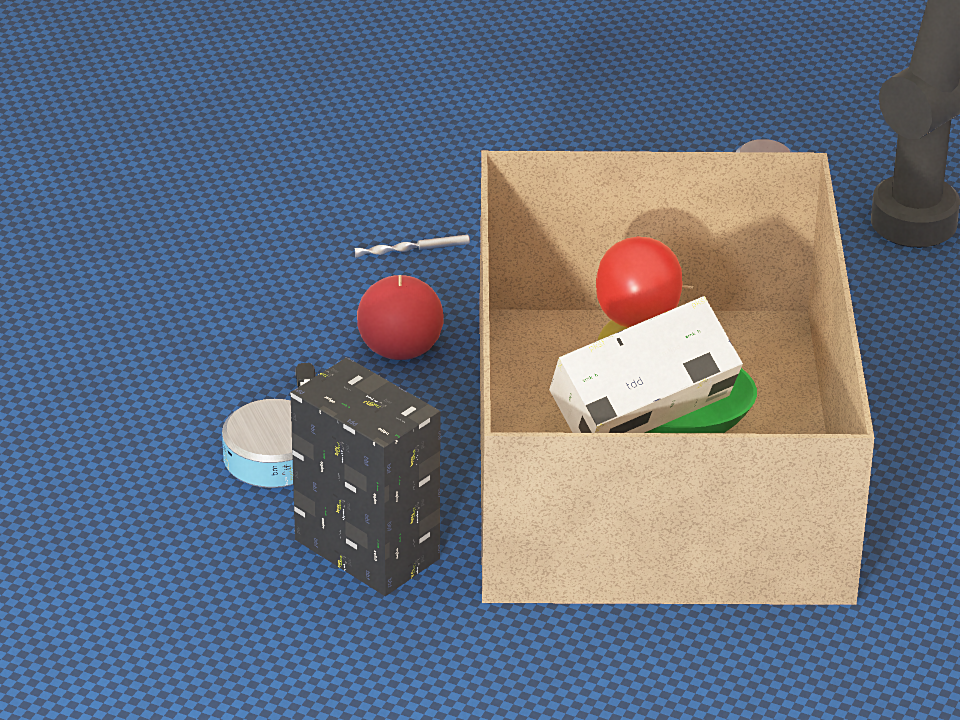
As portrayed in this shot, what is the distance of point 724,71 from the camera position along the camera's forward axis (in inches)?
126.44

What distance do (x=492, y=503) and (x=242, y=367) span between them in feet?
1.286

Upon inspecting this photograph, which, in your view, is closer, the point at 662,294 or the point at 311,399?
the point at 311,399

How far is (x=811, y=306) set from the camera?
2.852 meters

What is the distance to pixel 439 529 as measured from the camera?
258.6 cm

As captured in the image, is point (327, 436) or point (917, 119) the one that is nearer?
point (327, 436)

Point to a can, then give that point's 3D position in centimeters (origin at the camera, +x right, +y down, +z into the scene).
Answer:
(260, 443), at (-18.3, 7.0, 266.8)

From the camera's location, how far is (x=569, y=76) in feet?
10.501

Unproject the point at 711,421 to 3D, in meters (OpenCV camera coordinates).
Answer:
(0.193, 0.051, 2.671)

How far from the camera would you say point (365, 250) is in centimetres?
294.1

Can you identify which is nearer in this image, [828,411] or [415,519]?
[415,519]

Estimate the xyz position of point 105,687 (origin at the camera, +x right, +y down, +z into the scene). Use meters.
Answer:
(-0.290, 0.254, 2.479)

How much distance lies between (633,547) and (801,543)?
0.133 meters

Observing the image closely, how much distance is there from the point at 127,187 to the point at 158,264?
132 millimetres

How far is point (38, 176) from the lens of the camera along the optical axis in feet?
9.997

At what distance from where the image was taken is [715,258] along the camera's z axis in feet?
9.335

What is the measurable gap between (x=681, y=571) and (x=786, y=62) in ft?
2.757

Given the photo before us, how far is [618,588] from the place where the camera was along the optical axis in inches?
100.59
